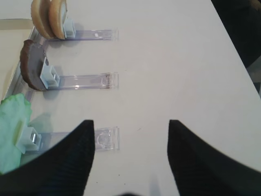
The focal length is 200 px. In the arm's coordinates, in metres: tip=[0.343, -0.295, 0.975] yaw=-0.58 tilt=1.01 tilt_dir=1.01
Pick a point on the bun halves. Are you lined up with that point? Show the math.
Bun halves: pixel (50, 17)
Where the gripper would land if lowered vertically: (132, 193)
Gap right in the image ≈ -0.171 m
Gap up in the image ≈ 0.317 m
Image right, in the arm's axes = (cos(yaw), sin(yaw)) = (cos(-0.58), sin(-0.58)) = (0.836, -0.548)
Image up, in the arm's axes = (-sin(yaw), cos(yaw)) = (0.548, 0.836)
Move = gap right × image right + gap up × image up = -0.171 × (0.836, -0.548) + 0.317 × (0.548, 0.836) = (0.031, 0.359) m
Goal = tip + move = (0.343, -0.295) + (0.031, 0.359) = (0.374, 0.064) m
Distance to move = √(0.031² + 0.359²) = 0.360 m
Lined up (within 0.02 m)? 0.360 ≥ 0.02, so no
